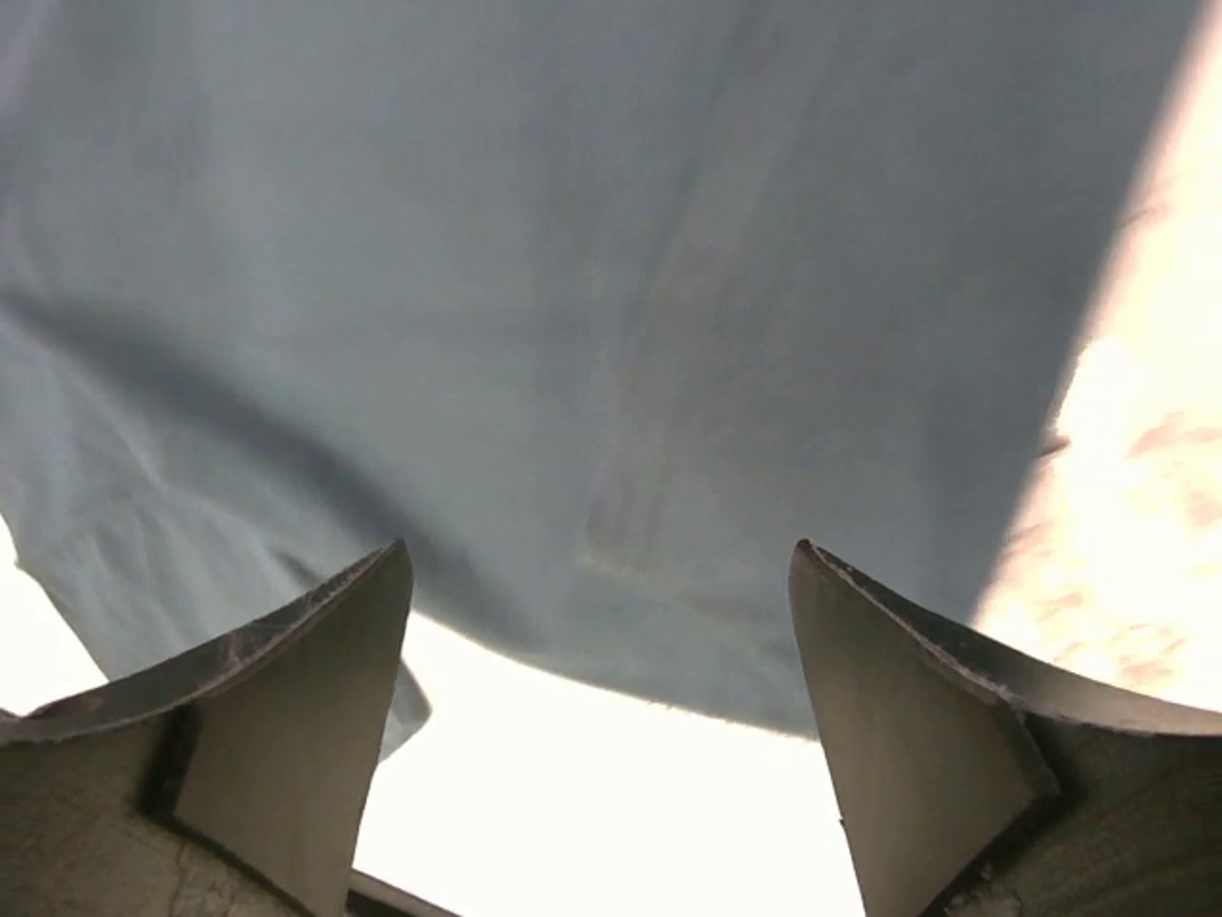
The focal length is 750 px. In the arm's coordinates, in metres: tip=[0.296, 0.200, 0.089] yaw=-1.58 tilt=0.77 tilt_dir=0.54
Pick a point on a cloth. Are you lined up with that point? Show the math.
Cloth: at (604, 300)
Spot straight below the gripper: (720, 477)
Gap right in the image: about -0.036 m
Gap up in the image: about 0.050 m
Image right, in the arm's axes = (cos(yaw), sin(yaw)) = (cos(-1.58), sin(-1.58)) = (-0.009, -1.000)
Image up, in the arm's axes = (-sin(yaw), cos(yaw)) = (1.000, -0.009)
Move = gap right * image right + gap up * image up = -0.036 * (-0.009, -1.000) + 0.050 * (1.000, -0.009) = (0.050, 0.036) m
Goal = tip + move = (0.296, 0.200) + (0.050, 0.036) = (0.346, 0.236) m
Distance to move = sqrt(0.050^2 + 0.036^2) = 0.062 m
Lined up (within 0.02 m)? 0.062 >= 0.02, so no
